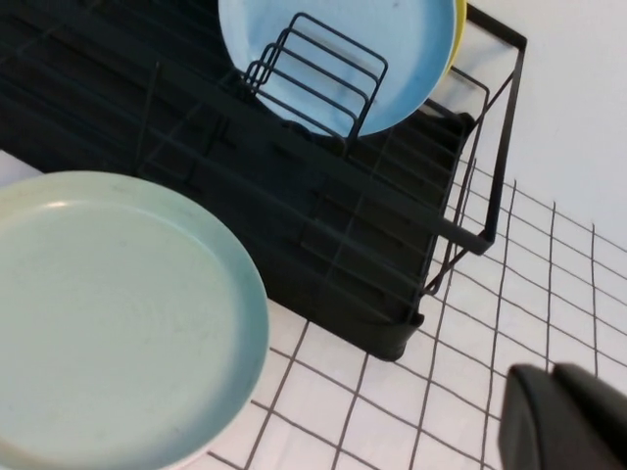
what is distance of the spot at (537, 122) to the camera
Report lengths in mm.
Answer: The distance between the lens and the spot at (537, 122) is 614 mm.
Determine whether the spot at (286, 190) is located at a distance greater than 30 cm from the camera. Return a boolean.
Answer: true
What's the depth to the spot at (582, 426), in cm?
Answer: The camera sees the spot at (582, 426) at a depth of 8.9 cm.
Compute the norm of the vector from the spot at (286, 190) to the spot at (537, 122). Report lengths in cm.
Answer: As the crow flies, the spot at (286, 190) to the spot at (537, 122) is 29.6 cm.
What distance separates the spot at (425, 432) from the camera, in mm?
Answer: The camera is separated from the spot at (425, 432) by 416 mm.
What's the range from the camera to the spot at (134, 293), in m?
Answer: Along the camera's viewing axis, the spot at (134, 293) is 0.372 m out.
